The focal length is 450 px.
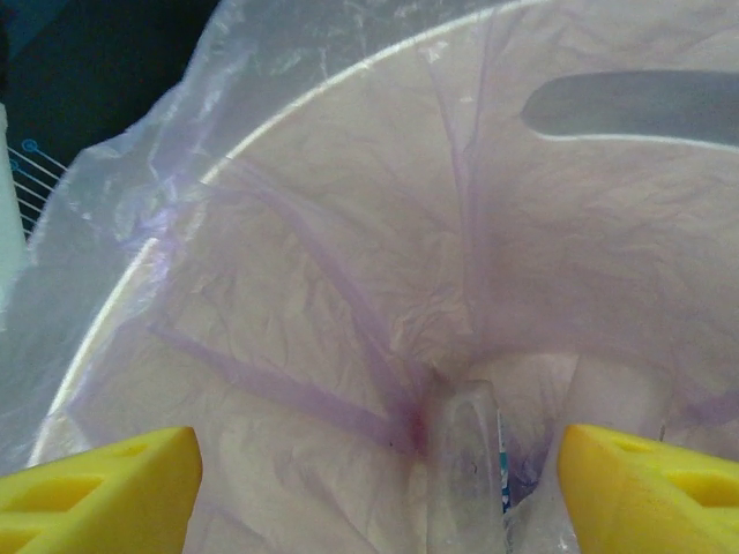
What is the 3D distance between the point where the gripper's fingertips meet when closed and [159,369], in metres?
0.082

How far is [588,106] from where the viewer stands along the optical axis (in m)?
0.146

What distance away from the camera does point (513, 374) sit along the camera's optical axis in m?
0.367

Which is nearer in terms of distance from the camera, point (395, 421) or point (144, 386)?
point (144, 386)

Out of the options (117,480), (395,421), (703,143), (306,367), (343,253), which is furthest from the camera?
(395,421)

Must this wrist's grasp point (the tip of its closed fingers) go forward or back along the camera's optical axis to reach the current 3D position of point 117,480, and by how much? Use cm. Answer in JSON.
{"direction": "back", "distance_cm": 2.6}

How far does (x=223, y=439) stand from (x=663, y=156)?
0.616 feet

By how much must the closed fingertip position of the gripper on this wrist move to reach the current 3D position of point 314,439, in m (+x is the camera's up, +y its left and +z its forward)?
(-0.045, 0.030, 0.136)

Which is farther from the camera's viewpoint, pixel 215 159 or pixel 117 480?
pixel 215 159

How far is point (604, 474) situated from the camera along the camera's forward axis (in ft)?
0.252

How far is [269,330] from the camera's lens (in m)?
0.182

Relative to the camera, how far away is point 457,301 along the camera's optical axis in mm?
260

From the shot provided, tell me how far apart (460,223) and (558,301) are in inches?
4.15

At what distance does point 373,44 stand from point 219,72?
4.3 centimetres

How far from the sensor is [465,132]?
15.6 cm

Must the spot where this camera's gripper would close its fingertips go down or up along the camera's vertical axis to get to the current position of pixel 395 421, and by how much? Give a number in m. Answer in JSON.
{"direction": "down", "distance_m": 0.063}

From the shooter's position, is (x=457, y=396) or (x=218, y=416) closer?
(x=218, y=416)

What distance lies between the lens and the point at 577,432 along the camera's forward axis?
0.086m

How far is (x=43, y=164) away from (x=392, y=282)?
647 mm

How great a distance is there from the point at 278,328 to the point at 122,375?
66mm

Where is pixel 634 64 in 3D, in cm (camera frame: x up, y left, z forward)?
(6.2, -7.5, 12.8)

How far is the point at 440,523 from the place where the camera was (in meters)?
0.341

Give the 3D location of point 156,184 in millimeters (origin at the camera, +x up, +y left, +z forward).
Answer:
(28, 61, 127)

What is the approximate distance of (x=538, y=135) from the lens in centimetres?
16.0

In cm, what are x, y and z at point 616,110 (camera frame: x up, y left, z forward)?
(5.5, -7.9, 14.4)

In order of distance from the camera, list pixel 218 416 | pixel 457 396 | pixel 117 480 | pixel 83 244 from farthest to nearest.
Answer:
1. pixel 457 396
2. pixel 218 416
3. pixel 83 244
4. pixel 117 480
